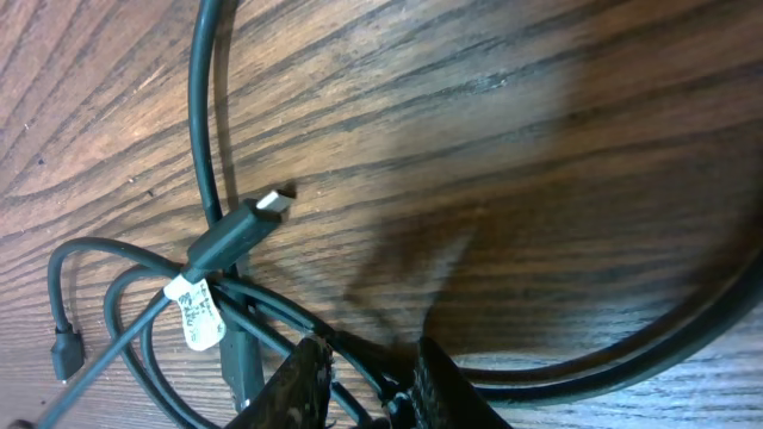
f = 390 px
Operator: How far the fingers are from the small plug at (67, 352)?
A: 17.7 centimetres
B: 9.2 centimetres
Robot: A
